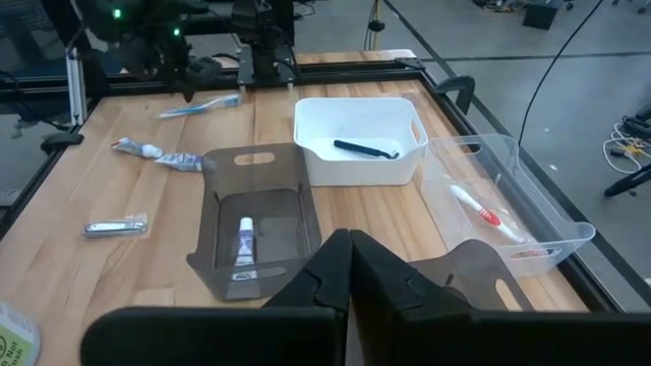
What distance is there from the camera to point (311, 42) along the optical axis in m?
3.07

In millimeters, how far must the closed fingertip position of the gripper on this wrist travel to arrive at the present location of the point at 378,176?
406

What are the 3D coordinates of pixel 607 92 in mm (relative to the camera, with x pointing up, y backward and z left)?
(745, -2621, -2297)

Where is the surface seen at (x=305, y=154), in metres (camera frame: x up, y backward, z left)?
(0.043, -0.467, 0.024)

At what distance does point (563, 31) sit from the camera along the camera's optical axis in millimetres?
3587

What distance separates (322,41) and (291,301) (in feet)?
10.92

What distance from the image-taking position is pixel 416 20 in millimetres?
3733

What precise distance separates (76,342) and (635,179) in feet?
8.02

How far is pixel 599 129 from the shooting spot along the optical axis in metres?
2.24

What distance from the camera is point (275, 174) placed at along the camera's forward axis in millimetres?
498

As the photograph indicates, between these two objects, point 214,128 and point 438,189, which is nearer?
point 438,189

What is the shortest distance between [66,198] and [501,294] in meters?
0.60

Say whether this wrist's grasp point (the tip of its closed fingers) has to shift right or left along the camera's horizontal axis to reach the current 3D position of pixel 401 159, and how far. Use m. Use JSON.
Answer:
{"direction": "right", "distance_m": 0.105}

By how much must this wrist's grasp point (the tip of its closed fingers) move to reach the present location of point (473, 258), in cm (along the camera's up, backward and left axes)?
(-6.2, -24.6, -15.3)

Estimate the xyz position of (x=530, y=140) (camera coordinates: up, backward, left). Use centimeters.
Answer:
(28.4, -211.8, -135.0)

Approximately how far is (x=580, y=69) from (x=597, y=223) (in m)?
2.02

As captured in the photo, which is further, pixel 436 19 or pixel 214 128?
pixel 436 19

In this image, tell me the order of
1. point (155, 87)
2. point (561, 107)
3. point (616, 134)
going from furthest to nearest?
1. point (561, 107)
2. point (616, 134)
3. point (155, 87)

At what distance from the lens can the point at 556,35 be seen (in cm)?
350.9

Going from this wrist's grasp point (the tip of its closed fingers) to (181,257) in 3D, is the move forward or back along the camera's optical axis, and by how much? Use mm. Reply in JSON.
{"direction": "forward", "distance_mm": 317}

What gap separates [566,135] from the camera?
2.18m

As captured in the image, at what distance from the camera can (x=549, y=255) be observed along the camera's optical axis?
376 mm

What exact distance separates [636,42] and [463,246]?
459.3cm

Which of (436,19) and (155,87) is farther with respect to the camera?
(436,19)

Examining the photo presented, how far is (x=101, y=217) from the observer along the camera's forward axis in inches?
18.61

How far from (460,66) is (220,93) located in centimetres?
273.4

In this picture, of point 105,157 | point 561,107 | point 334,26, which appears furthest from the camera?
point 334,26
